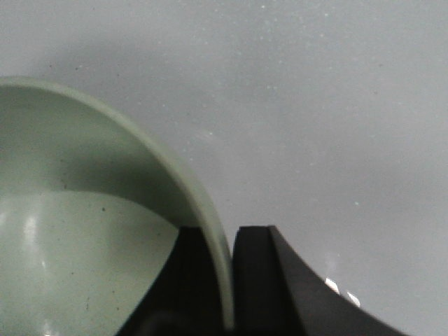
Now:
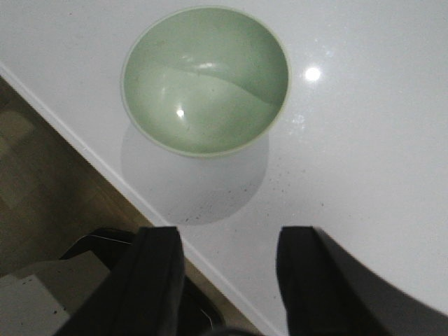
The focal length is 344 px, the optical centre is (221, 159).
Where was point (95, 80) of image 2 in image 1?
out of view
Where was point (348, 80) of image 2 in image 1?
[369, 112]
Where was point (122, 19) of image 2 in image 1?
out of view
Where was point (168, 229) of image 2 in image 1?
on the gripper
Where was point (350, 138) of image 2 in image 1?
[390, 248]
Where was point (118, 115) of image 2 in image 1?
out of view
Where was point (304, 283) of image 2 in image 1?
on the gripper
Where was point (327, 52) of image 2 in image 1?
[313, 53]
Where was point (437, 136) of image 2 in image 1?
out of view
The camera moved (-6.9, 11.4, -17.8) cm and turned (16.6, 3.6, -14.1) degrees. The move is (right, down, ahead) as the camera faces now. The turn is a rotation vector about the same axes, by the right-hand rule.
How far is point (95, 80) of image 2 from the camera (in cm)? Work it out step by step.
Same point in image 1: out of view, so can't triangulate
Depth by eye ≈ 35.1 cm
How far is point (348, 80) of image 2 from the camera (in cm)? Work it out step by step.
Same point in image 1: (369, 112)
Lens distortion: small
With the camera's turn undone = (369, 112) rotated by (-16.6, -3.6, 14.1) degrees = (341, 246)
Shift in y = 246 - 80 = 166 px
Pixels from centre = 246 - 159 = 87 px
Depth = (focal length × move down - pixels from centre × move ahead) / shift = (344 × 11.4 - 87 × (-17.8)) / 166 = (3921.6 - (-1548.6)) / 166 = 5470.2 / 166 = 33.0 cm
